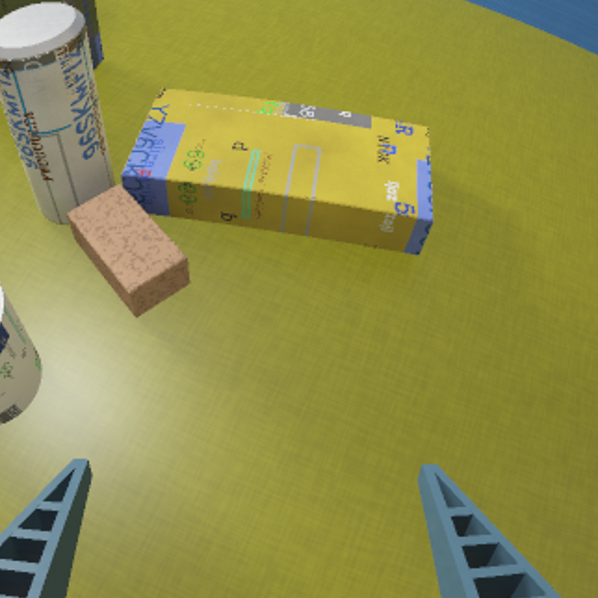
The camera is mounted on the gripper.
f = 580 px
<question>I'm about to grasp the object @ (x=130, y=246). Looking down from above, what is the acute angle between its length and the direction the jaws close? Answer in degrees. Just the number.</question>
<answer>50</answer>
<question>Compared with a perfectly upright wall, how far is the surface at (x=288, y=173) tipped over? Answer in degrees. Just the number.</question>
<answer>90</answer>
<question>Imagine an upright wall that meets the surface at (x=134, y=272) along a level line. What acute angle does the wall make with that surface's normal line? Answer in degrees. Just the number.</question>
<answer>0</answer>
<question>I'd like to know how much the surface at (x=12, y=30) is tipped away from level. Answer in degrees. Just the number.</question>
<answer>0</answer>
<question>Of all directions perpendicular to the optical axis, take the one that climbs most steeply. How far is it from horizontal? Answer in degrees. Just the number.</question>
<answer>33</answer>
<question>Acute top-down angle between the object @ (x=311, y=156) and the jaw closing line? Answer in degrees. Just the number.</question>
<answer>8</answer>
